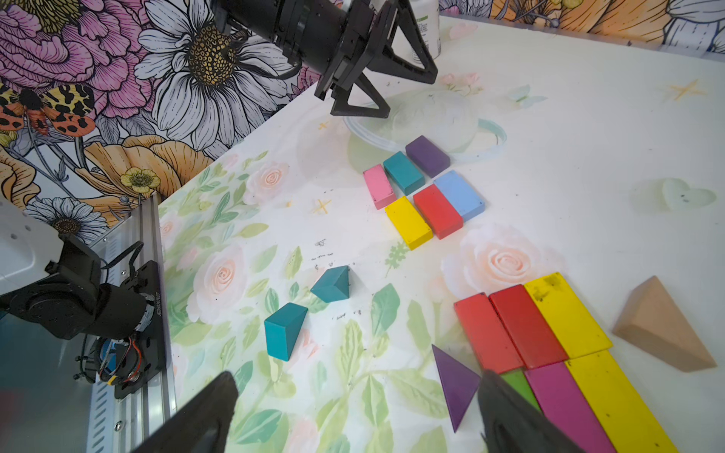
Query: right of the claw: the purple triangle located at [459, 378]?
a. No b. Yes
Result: b.
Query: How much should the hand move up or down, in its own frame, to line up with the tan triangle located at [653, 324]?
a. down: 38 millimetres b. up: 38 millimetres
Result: a.
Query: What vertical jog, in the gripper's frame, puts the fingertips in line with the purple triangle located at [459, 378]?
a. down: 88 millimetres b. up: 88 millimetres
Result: a.
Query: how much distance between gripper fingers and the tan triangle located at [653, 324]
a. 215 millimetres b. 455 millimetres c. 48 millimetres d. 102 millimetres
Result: a.
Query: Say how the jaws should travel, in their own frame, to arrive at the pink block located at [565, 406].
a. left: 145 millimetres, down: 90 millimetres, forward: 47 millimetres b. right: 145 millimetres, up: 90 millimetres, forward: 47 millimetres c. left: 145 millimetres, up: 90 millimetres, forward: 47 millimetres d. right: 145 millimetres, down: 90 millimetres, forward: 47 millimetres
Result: d.
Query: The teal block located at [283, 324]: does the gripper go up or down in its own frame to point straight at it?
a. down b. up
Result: a.
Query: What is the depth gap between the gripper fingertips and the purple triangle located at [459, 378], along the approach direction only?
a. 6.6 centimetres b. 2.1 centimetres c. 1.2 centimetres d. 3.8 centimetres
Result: a.
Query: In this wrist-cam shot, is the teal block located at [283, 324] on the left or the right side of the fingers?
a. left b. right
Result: a.
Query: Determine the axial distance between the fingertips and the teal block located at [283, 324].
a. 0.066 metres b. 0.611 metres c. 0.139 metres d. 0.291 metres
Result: c.
